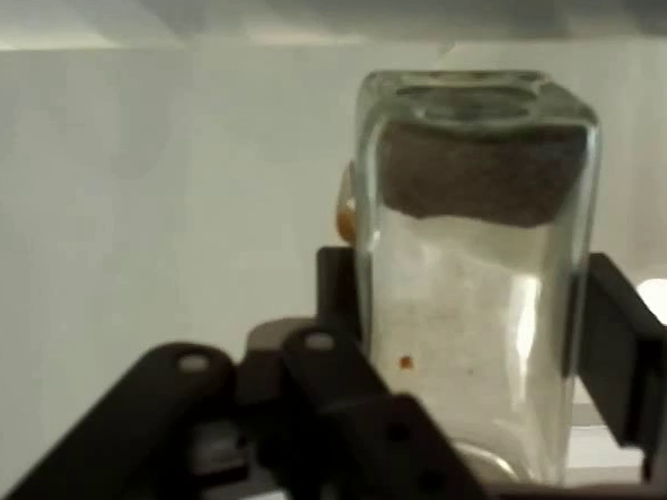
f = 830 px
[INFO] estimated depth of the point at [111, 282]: 188.1 cm
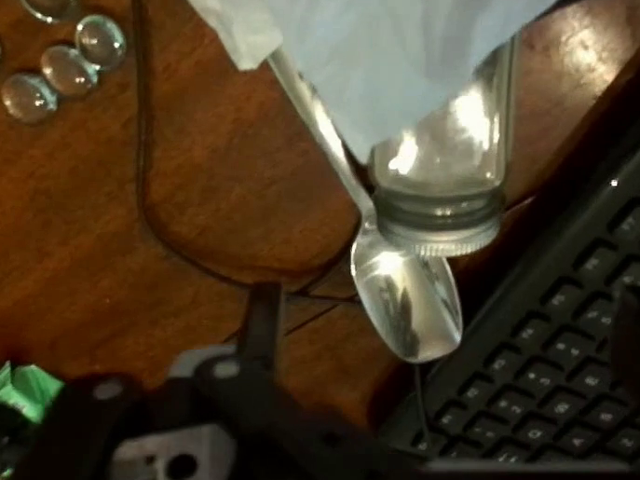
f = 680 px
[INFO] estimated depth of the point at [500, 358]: 26.9 cm
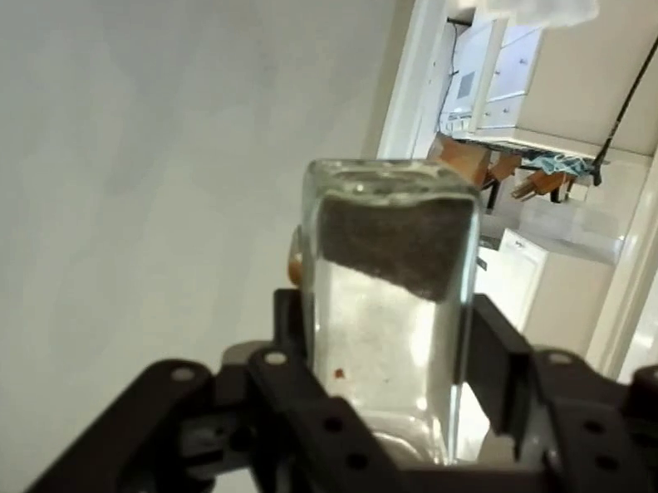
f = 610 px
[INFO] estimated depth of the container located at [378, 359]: 15.3 cm
